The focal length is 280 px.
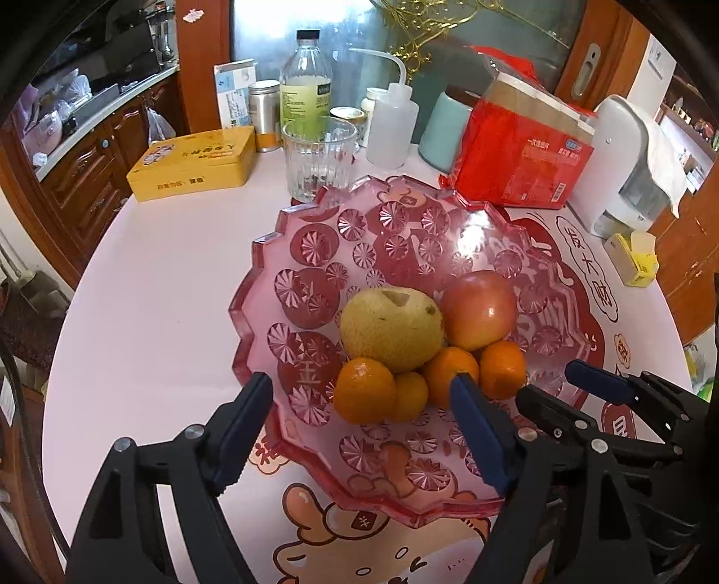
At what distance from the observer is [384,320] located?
0.557ft

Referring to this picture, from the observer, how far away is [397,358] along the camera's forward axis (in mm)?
171

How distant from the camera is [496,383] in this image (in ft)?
0.57

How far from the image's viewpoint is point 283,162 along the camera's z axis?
354 mm

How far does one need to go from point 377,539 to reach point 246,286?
202 mm

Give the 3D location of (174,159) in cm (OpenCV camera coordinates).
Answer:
(-24.4, -19.4, 27.1)

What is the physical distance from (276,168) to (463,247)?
0.893ft

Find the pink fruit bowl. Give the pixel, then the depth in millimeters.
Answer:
(259, 270), 176 millimeters

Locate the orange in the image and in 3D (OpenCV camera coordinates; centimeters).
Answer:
[364, 390], at (0.4, 4.8, 15.0)

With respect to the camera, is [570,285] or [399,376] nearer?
[399,376]

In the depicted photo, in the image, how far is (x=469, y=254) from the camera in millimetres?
256

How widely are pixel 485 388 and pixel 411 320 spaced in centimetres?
7.9

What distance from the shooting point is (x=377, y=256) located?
254mm

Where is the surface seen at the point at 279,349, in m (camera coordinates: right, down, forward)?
(-0.049, 0.028, 0.166)

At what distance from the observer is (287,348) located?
172 millimetres

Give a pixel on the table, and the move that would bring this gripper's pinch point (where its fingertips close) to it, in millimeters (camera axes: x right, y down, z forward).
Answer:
(157, 288), offset (-202, -52, 97)

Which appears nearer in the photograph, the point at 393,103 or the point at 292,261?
the point at 292,261

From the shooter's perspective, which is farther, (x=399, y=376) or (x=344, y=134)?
(x=344, y=134)

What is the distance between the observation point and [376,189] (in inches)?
9.48

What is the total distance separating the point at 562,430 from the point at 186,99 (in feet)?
1.99
